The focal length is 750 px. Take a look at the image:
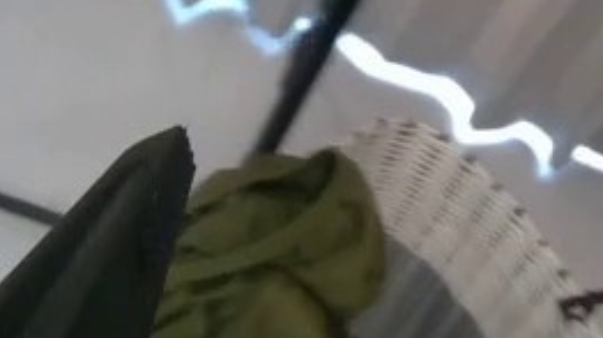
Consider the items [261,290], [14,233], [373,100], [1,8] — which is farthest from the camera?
[373,100]

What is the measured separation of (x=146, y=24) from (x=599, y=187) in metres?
0.936

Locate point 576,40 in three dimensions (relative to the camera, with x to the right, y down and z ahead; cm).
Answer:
(49.5, -23.2, 128.8)

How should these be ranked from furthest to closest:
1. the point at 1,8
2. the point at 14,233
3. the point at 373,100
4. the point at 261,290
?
1. the point at 373,100
2. the point at 1,8
3. the point at 14,233
4. the point at 261,290

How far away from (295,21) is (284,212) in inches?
34.32

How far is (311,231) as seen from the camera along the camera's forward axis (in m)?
0.495

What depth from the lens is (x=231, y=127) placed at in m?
1.237

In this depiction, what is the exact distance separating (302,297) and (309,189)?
0.080 meters

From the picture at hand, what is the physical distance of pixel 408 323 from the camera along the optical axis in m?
0.865

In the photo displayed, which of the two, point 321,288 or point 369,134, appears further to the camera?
point 369,134

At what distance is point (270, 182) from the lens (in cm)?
55.0

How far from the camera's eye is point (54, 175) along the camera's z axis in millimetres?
1074

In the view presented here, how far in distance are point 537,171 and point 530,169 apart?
0.055 feet

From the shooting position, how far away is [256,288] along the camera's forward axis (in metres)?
0.498

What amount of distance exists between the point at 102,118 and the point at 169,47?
197 mm

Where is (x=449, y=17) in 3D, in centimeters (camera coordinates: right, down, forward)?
(27.1, -27.4, 133.0)

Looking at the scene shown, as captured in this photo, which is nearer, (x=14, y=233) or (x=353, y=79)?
(x=14, y=233)

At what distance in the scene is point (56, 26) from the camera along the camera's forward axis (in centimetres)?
122.8

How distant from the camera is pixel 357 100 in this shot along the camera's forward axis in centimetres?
137.9

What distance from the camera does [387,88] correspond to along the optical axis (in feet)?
4.661

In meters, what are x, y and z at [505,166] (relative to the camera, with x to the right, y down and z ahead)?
(0.399, -0.004, 1.421)

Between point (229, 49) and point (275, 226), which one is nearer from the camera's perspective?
point (275, 226)

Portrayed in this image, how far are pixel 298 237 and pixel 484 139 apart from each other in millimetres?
1011
